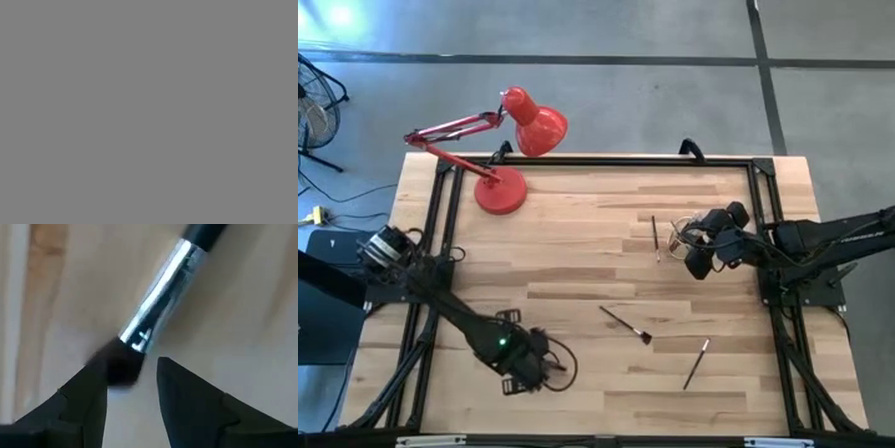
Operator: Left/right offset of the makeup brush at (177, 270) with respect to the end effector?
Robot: 1.8 cm right
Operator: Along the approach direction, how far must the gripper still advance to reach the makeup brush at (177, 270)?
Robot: approximately 2.0 cm
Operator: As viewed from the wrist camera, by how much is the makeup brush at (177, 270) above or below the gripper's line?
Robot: 3.7 cm up
